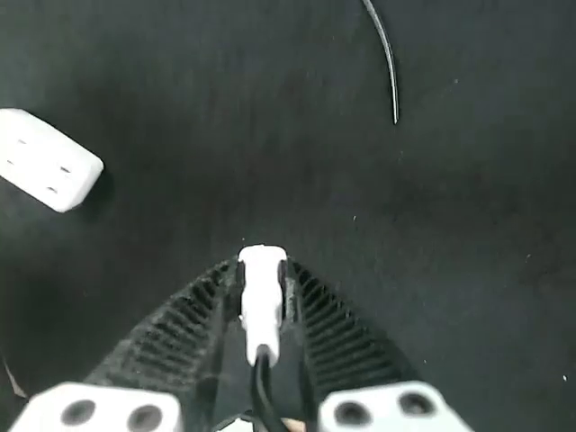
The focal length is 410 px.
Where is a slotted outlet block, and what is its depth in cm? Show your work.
Location: (46, 171)
Edge pixels: (20, 189), (58, 129)
Apparent size = sqrt((58 - 20)**2 + (189 - 129)**2) = 71 px
Actual size ~ 3.4 cm
Distance = focal length * actual size / apparent size = 410 * 3.4 / 71 = 19.6 cm
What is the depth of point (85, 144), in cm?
20.9
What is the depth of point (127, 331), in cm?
23.7
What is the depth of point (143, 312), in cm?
23.3
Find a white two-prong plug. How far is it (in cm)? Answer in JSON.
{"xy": [262, 301], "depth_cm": 12.1}
